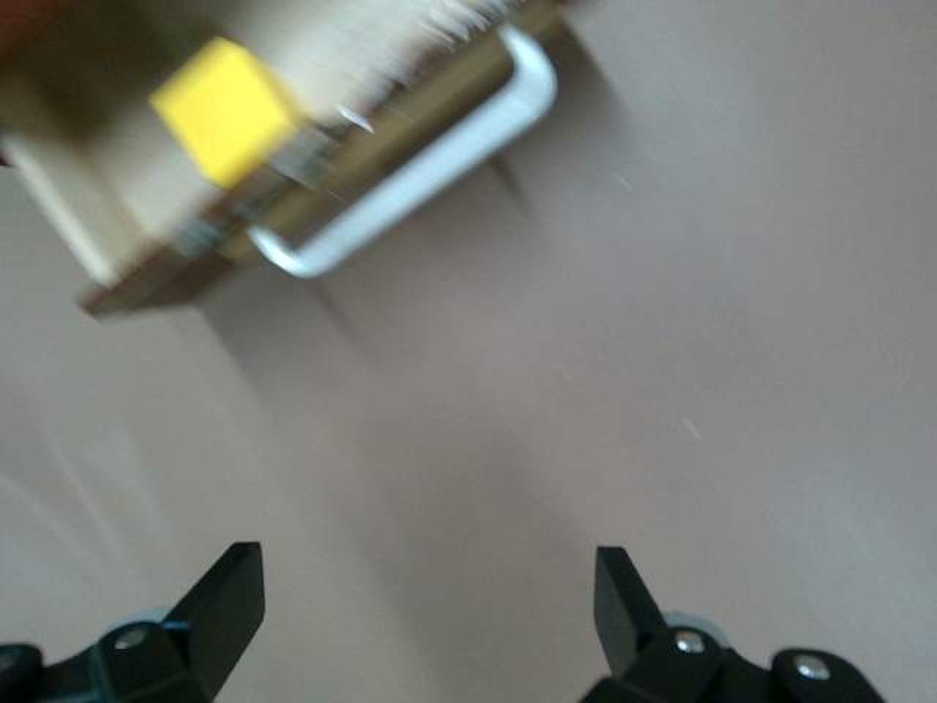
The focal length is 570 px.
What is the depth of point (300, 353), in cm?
45.7
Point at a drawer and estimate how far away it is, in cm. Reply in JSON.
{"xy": [112, 154], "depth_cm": 32.9}
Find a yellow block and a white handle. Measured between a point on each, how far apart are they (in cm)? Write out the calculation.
Yellow block: pixel (229, 110), depth ≈ 26.9 cm
White handle: pixel (513, 110), depth ≈ 28.1 cm
Offset in the image plane ≈ 13.7 cm
Depth offset = 28.1 - 26.9 = 1.2 cm
Straight-line distance = √(offset in the image plane² + depth offset²) = √(13.7² + 1.2²) = 13.8 cm
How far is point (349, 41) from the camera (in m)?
0.302
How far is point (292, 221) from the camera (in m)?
0.299
